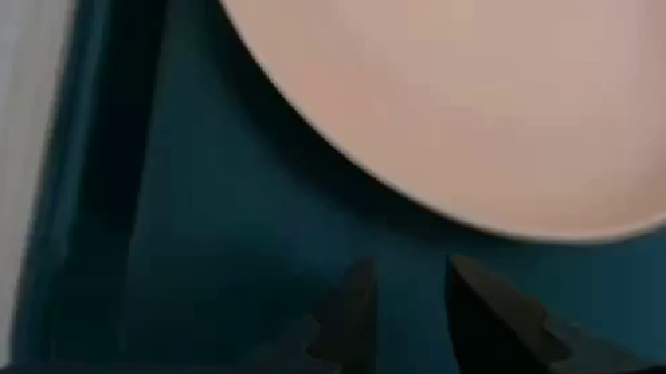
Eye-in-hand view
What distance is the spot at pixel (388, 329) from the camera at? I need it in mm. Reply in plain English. The z-distance from the camera to the spot at pixel (388, 329) is 146mm.
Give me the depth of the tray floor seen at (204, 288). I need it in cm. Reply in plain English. Along the camera's viewing axis, the tray floor seen at (204, 288) is 13.8cm out.
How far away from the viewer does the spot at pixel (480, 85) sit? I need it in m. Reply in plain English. In camera coordinates, the spot at pixel (480, 85) has a depth of 0.166m.
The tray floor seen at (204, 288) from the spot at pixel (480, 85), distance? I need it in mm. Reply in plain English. The distance separating the tray floor seen at (204, 288) and the spot at pixel (480, 85) is roughly 124mm.
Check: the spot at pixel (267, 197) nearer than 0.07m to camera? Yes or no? no
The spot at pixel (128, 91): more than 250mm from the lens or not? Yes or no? no
